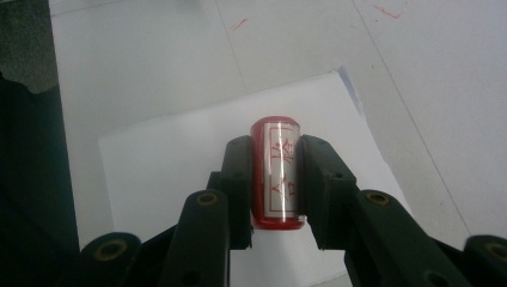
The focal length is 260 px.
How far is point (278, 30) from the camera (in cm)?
17.2
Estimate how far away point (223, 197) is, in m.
0.072
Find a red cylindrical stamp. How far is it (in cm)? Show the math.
Position in the image: (275, 129)
Edge pixels: (276, 116), (278, 228)
Size in pixels = √((278 − 276)² + (228 − 116)²) = 112 px
True size ≈ 4.4 cm
Distance from the camera = focal length × true size ÷ size in pixels = 260 × 4.4 ÷ 112 = 10.2 cm
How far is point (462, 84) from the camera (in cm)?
16.4
